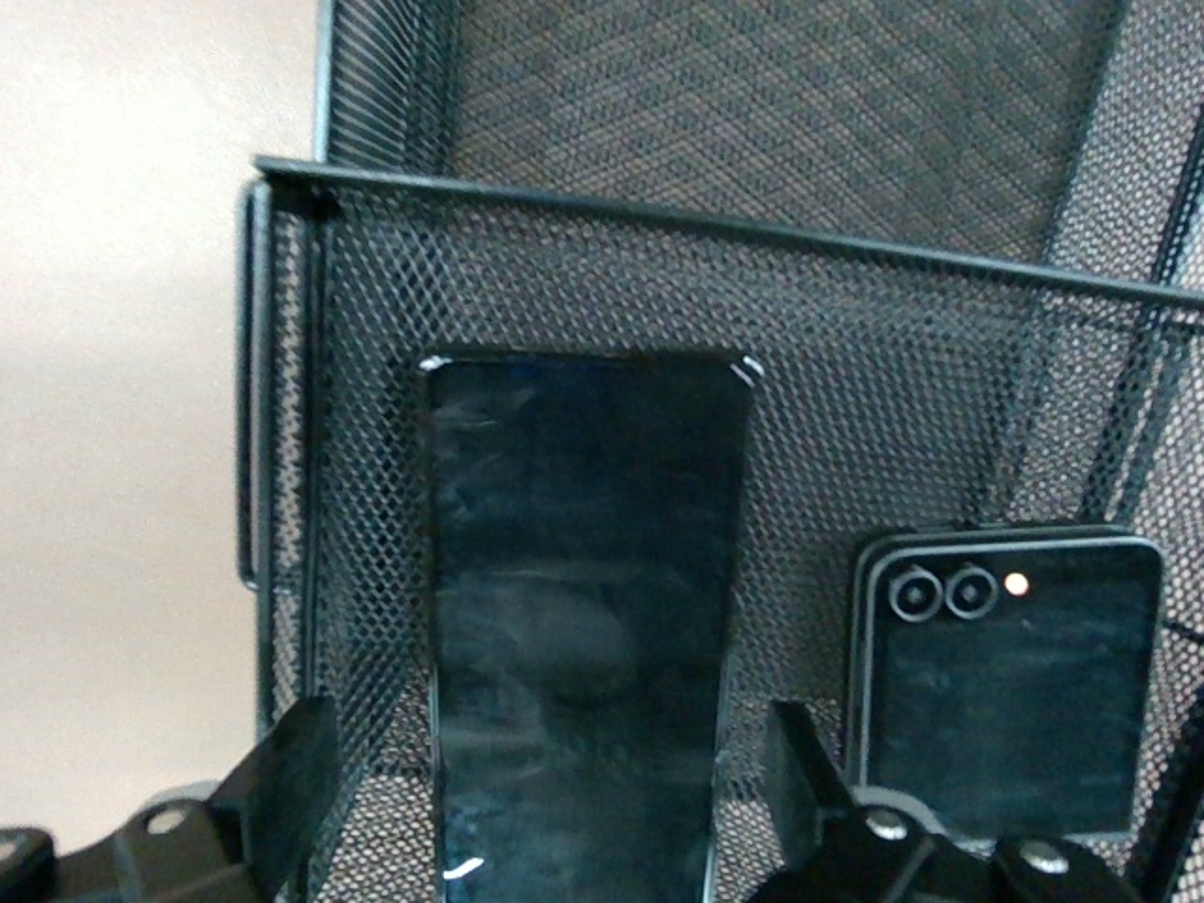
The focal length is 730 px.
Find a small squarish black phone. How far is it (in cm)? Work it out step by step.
Position in the image: (1009, 687)
Endpoints: (849, 673), (1147, 696)
Size in the image = √((1147 - 849)² + (696 - 673)²) = 299 px
Physical size ≈ 7.5 cm
Depth = focal length · physical size / size in the image = 730 · 7.5 / 299 = 18.3 cm
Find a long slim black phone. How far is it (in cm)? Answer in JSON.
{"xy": [586, 638], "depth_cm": 16.6}
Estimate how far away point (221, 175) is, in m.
0.263
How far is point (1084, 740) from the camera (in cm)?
18.1
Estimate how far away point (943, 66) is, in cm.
27.0
